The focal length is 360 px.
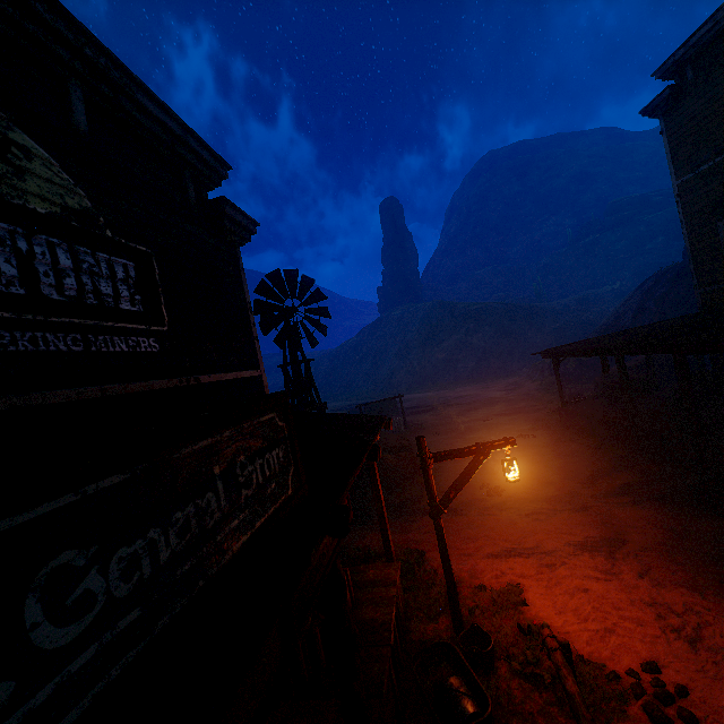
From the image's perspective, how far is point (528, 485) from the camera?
1149 cm

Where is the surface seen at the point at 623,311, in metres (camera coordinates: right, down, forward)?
(23.74, -4.56, 32.81)

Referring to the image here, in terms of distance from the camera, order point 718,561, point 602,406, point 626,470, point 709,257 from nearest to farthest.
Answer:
point 718,561
point 626,470
point 709,257
point 602,406

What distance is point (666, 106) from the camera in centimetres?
1288

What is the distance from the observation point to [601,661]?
514 centimetres

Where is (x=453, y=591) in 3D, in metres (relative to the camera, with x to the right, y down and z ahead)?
(1.54, 3.87, 6.12)

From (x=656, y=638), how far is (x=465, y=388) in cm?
3495

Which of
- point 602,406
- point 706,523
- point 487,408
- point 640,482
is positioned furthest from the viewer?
point 487,408

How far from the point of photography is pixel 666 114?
13055 millimetres

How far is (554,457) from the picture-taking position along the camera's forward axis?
13453 millimetres

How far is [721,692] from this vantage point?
4422mm

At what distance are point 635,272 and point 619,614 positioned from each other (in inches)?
2674

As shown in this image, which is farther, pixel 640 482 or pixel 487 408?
pixel 487 408

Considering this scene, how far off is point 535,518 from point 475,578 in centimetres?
293

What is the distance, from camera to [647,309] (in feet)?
95.6

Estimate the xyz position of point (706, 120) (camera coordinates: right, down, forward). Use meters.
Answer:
(11.20, -7.86, 11.77)

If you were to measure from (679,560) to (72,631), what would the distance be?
941cm

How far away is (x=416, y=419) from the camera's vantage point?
27125 mm

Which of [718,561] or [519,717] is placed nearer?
[519,717]

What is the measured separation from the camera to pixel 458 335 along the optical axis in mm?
50344

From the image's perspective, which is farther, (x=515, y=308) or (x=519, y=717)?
(x=515, y=308)

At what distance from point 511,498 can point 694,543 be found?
422 centimetres

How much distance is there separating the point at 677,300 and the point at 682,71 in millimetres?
20354
